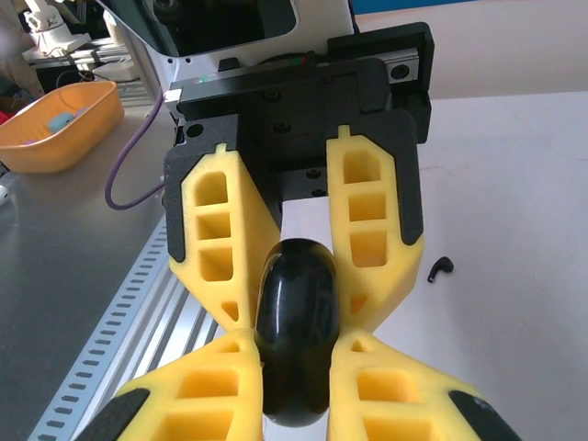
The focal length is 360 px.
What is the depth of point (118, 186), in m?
0.57
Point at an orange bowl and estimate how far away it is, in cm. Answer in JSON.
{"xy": [69, 147], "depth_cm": 60.9}
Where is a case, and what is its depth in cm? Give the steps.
Location: (296, 317)
Endpoints: (285, 423), (308, 240)
Size in pixels = sqrt((308 - 285)**2 + (423 - 240)**2) = 184 px
Actual size ~ 4.4 cm
Distance from the camera = focal length * actual size / size in pixels = 360 * 4.4 / 184 = 8.6 cm
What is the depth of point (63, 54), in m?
1.09
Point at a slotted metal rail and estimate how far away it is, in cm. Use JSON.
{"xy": [119, 322], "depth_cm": 38.1}
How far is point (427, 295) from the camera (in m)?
0.35
